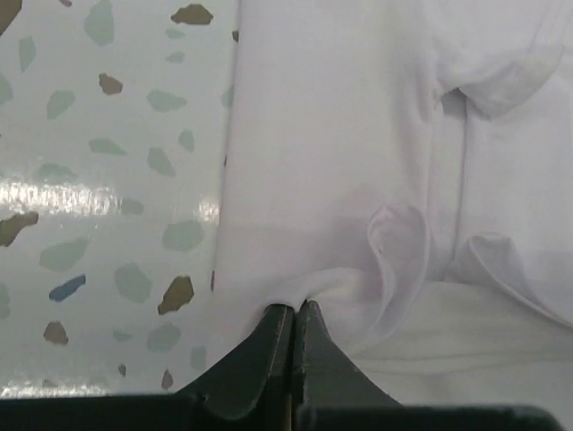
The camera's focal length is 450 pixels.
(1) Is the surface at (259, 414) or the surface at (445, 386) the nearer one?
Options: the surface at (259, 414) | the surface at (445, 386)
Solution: the surface at (259, 414)
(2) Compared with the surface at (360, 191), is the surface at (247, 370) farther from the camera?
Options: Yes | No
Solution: No
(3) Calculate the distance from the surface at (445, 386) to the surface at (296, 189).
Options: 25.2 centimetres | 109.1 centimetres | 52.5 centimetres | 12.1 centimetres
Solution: 12.1 centimetres
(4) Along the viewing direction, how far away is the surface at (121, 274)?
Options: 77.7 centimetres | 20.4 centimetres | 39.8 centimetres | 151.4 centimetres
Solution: 20.4 centimetres
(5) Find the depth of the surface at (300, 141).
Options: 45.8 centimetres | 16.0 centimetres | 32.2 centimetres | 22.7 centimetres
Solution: 22.7 centimetres
